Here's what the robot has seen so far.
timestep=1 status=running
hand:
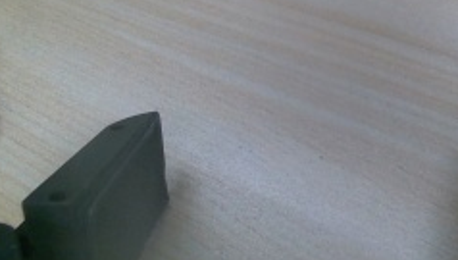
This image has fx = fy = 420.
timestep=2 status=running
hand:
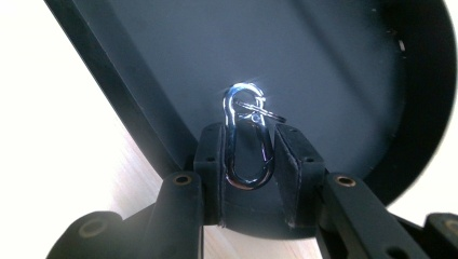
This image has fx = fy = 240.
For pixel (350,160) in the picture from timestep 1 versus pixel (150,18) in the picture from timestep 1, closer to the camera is pixel (350,160) in the picture from timestep 1.
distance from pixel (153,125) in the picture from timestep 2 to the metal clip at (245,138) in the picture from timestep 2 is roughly 5 cm
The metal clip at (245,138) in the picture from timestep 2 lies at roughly 13 cm from the camera.
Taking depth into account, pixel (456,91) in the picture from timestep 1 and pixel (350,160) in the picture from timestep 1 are 4 cm apart.
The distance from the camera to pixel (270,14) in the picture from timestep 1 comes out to 13 cm.
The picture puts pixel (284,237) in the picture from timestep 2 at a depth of 11 cm.
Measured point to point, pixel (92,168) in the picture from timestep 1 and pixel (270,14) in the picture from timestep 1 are 8 cm apart.
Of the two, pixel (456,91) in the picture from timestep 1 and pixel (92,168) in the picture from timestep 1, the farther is pixel (456,91) in the picture from timestep 1.
